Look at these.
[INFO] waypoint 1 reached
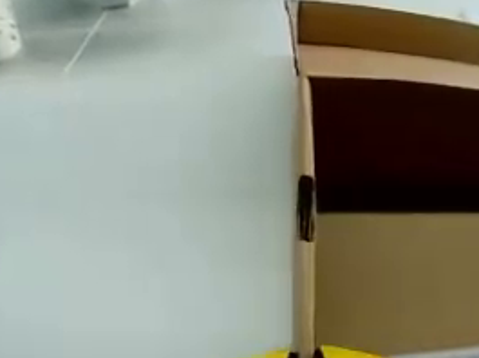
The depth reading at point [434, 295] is 0.194m.
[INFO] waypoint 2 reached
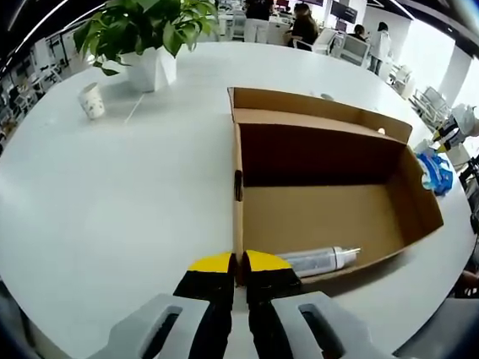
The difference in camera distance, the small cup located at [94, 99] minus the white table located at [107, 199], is 0.072m.
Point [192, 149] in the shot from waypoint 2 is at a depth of 0.278m.
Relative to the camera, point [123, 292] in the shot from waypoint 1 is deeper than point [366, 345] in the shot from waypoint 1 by 0.037m.
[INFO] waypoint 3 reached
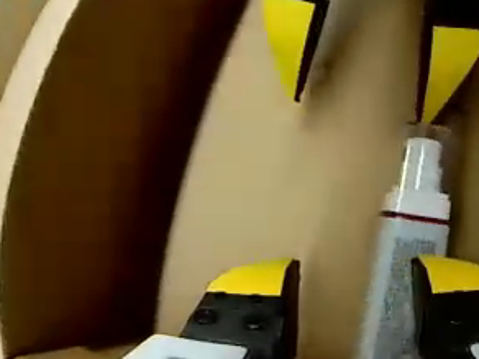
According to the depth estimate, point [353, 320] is 0.148m from the camera.
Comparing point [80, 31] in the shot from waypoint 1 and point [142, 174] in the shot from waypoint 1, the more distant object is point [80, 31] in the shot from waypoint 1.
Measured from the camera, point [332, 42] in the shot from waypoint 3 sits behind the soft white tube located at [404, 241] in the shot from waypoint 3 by 0.044m.
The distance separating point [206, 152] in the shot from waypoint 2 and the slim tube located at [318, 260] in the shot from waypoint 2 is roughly 0.220m.
